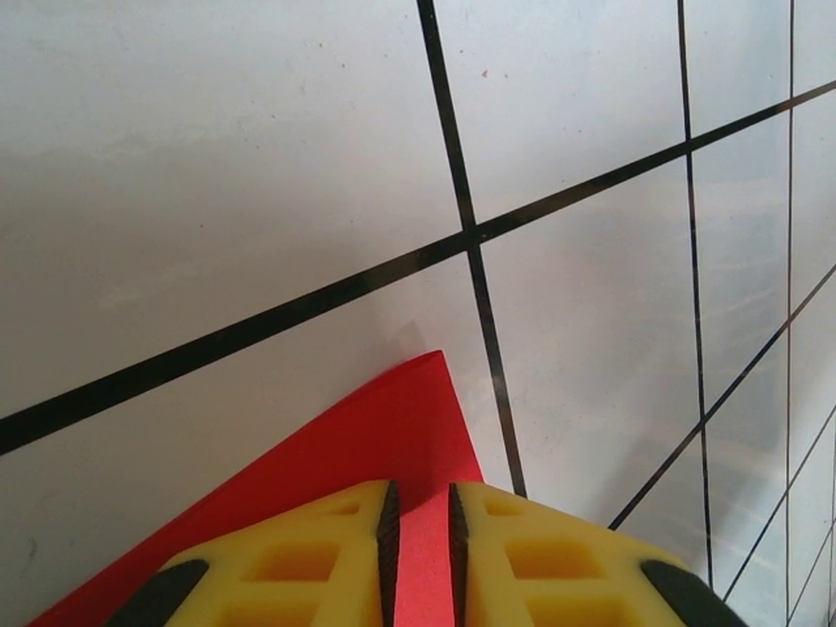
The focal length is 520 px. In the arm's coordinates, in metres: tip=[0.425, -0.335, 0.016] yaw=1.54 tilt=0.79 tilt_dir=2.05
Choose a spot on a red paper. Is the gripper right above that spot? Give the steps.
Red paper: pixel (399, 430)
Going straight down, the gripper lands at: (407, 496)
Error right in the image ~ -0.001 m
Error up in the image ~ 0.013 m
Image right, in the arm's axes = (cos(yaw), sin(yaw)) = (cos(1.54), sin(1.54)) = (0.031, 1.000)
Image up, in the arm's axes = (-sin(yaw), cos(yaw)) = (-1.000, 0.031)
Move = error right * image right + error up * image up = -0.001 * (0.031, 1.000) + 0.013 * (-1.000, 0.031) = (-0.013, -0.001) m
New position = tip + move = (0.425, -0.335) + (-0.013, -0.001) = (0.412, -0.336) m
Length of the move = sqrt((-0.013)**2 + (-0.001)**2) = 0.013 m
Lined up (within 0.02 m)? 0.013 < 0.02, so yes
